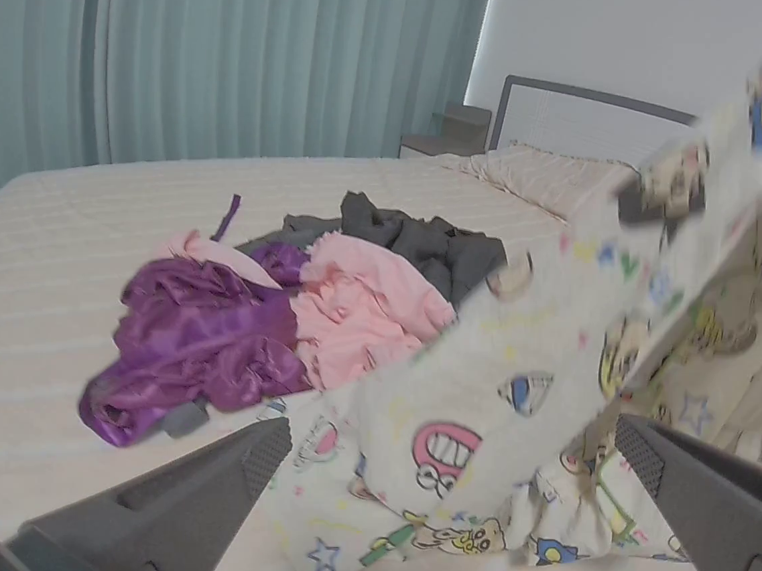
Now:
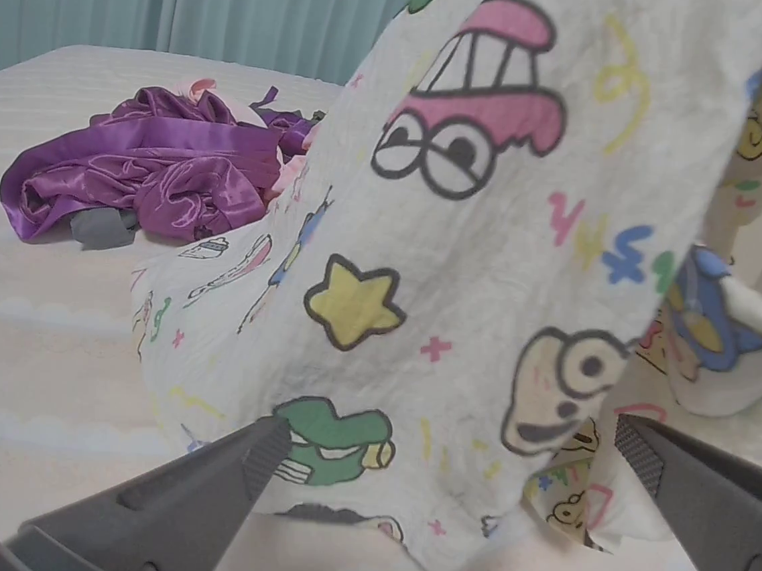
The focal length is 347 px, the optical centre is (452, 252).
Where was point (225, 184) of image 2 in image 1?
[269, 357]
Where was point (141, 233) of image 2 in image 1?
[213, 409]
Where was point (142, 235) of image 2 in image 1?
[215, 410]
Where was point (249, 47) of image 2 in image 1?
[189, 134]
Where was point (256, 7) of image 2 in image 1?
[187, 94]
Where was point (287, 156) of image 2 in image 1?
[294, 297]
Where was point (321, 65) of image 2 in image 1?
[262, 136]
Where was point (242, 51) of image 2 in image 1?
[183, 140]
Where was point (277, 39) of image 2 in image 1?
[215, 121]
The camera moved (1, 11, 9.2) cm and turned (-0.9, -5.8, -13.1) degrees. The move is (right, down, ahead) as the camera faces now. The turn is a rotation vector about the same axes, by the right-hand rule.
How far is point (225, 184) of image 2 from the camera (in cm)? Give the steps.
Match in image 1: (269, 357)
Lens distortion: too large to triangulate
Depth ≈ 23.3 cm
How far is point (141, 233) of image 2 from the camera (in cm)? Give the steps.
Match in image 1: (213, 409)
Lens distortion: too large to triangulate
Depth ≈ 21.5 cm
